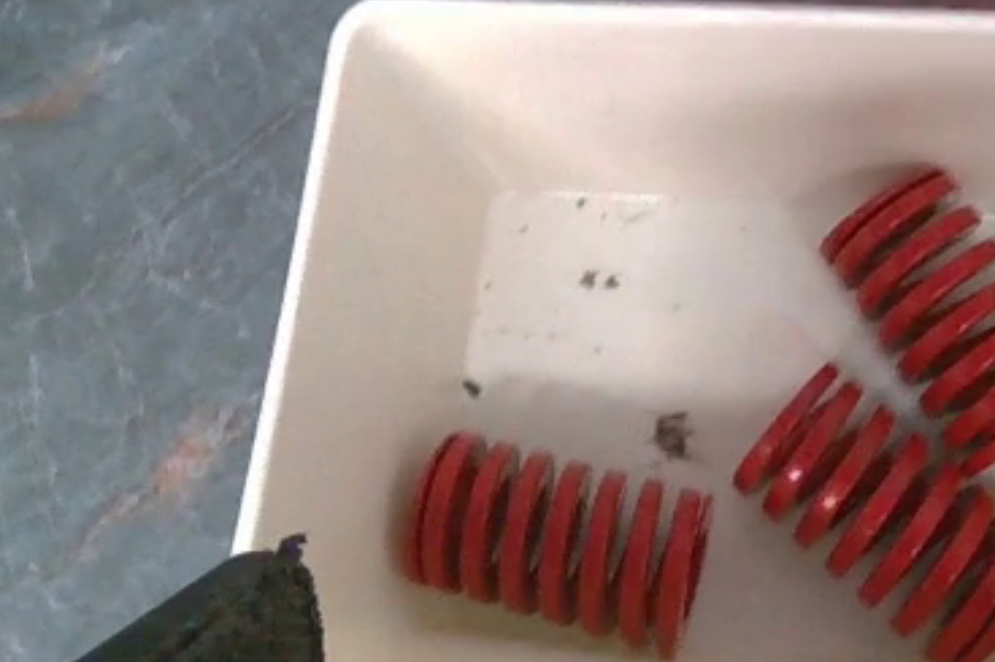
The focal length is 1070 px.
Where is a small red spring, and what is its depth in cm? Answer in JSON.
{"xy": [506, 528], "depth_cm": 18.9}
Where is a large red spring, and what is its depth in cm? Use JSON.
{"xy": [866, 479], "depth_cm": 18.7}
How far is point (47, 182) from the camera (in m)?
0.259
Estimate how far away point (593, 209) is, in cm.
23.4
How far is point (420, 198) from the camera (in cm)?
20.1
